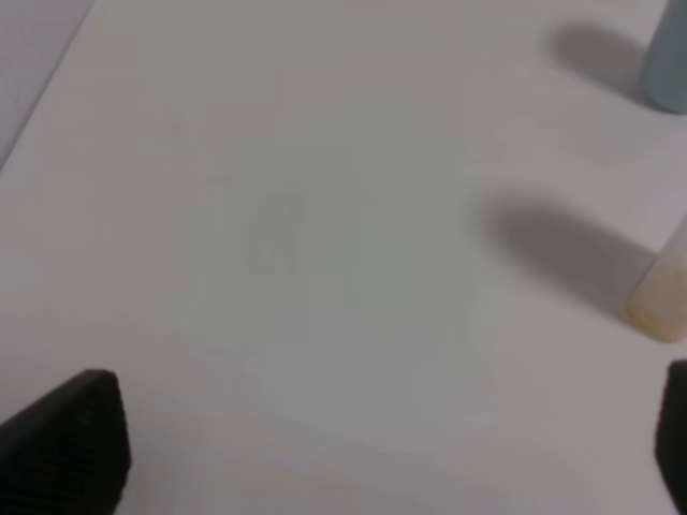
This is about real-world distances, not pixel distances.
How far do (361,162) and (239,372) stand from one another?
6.45 inches

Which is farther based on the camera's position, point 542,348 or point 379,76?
point 379,76

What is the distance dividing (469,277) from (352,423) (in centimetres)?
11.0

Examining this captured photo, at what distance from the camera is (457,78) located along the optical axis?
47.3 cm

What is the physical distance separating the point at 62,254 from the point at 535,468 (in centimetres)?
26.5

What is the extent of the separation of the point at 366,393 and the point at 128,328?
4.88 inches

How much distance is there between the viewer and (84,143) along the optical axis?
41.2 cm

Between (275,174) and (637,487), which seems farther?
(275,174)

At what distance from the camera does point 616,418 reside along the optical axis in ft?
1.02

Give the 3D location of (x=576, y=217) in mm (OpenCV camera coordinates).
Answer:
(137, -27, 393)

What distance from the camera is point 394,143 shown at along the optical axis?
1.399 ft

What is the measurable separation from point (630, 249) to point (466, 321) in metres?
0.11

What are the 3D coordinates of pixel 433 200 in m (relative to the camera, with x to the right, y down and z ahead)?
(0.051, -0.038, 0.397)

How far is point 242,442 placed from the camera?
29.5 centimetres

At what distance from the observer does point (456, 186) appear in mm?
406

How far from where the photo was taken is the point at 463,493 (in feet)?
0.94

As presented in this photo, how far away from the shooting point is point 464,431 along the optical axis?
11.99 inches

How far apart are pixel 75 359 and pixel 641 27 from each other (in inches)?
19.04

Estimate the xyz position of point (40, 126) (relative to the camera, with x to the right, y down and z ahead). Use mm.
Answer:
(-197, -86, 419)

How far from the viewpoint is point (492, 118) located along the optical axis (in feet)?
1.47

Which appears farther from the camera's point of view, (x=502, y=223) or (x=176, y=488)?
(x=502, y=223)
